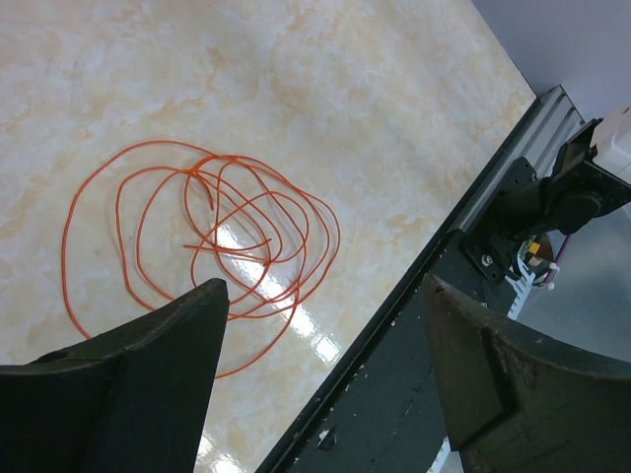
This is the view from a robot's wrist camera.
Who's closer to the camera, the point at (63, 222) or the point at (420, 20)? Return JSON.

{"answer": "point at (63, 222)"}

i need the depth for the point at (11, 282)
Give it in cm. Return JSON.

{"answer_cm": 24}

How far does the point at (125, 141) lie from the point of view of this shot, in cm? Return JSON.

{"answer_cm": 30}

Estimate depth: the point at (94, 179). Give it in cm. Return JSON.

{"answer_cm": 28}

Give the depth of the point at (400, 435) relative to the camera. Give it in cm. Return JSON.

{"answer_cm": 34}

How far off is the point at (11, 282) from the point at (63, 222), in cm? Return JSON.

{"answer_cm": 5}

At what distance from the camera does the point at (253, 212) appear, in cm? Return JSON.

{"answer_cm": 33}

